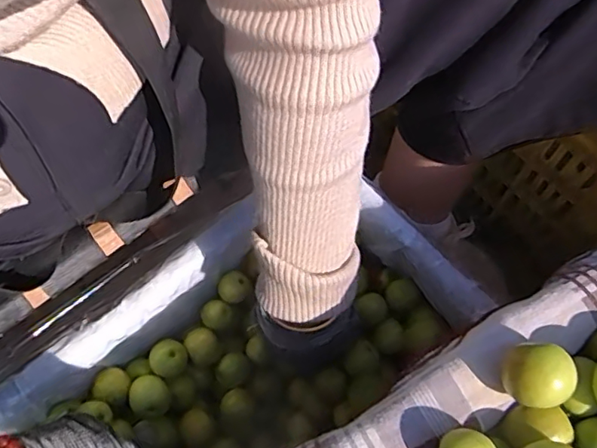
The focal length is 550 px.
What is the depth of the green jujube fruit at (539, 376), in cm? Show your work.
Endpoints: (501, 376), (578, 376)
True size: about 3.8 cm
Apparent size = 578 - 501 = 77 px
Distance from the camera = focal length * true size / apparent size = 550 * 3.8 / 77 = 27.1 cm
